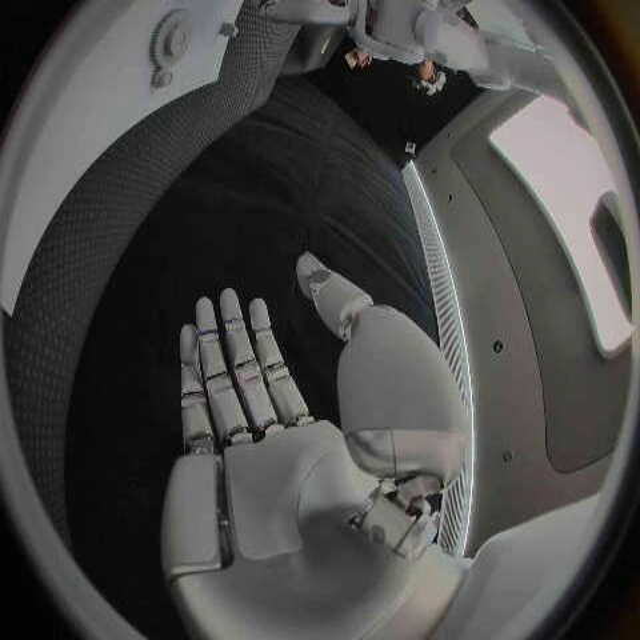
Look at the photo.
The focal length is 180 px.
[request] Tell me how far into the scene the point at x=184, y=154 sits, measured from the camera.
A: 16.2 cm
B: 32.2 cm
C: 11.5 cm
D: 22.8 cm
[reply] D: 22.8 cm
